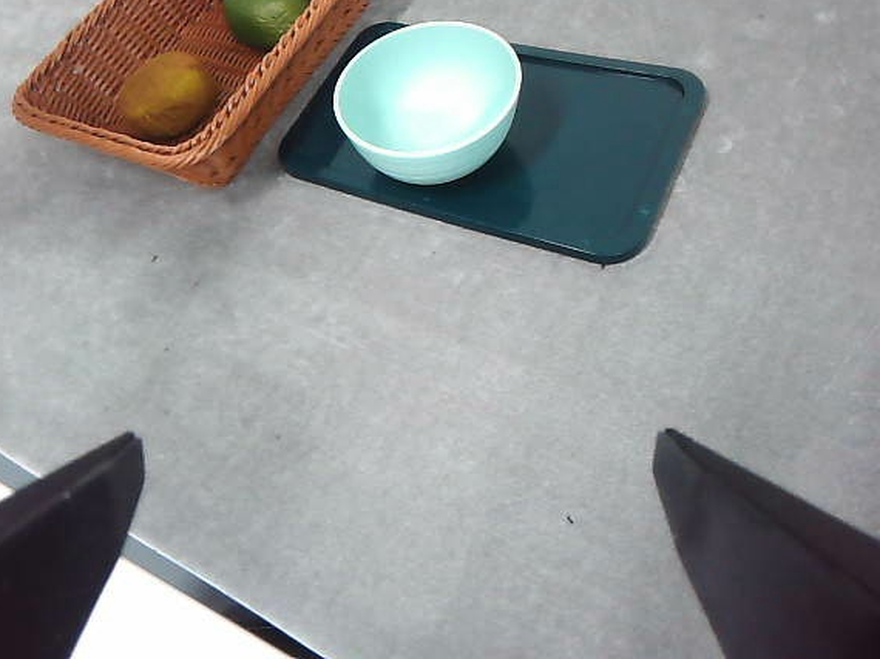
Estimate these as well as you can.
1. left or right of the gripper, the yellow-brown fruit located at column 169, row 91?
left
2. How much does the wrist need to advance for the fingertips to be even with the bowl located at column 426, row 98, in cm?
approx. 40.4 cm
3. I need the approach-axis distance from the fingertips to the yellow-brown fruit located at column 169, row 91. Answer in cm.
approx. 41.4 cm
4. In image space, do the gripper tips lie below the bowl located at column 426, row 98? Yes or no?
yes
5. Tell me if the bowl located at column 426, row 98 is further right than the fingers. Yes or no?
yes
